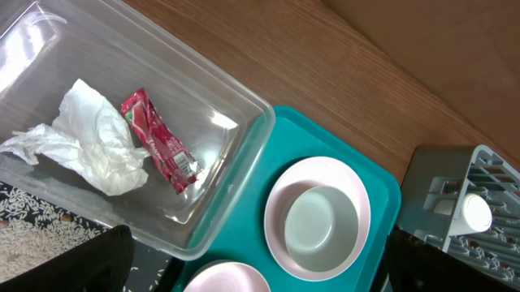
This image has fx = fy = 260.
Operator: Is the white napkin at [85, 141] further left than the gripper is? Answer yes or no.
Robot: yes
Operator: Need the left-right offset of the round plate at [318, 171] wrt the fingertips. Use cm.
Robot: Just about 9.0 cm right.
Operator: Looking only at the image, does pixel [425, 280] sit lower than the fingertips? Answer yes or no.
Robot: Yes.
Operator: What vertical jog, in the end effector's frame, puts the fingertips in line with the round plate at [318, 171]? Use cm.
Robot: It's 14.5 cm down.
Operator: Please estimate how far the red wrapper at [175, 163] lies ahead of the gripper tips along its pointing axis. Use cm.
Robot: I'd say 20.8 cm.
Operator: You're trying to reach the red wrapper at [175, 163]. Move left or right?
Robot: Confirmed: left.
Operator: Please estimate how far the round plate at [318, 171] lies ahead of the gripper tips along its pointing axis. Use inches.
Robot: Something like 11.3 in.
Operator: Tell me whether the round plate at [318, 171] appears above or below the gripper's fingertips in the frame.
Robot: The round plate at [318, 171] appears above the gripper's fingertips in the frame.
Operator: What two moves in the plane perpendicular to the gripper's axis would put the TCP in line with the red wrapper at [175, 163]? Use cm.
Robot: You'd move 10.4 cm left and 8.7 cm down.
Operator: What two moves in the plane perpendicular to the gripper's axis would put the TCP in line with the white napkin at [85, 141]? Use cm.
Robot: It's 19.1 cm left and 4.8 cm down.
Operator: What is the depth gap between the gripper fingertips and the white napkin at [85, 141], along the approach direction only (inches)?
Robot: That'd be 7.4 in.
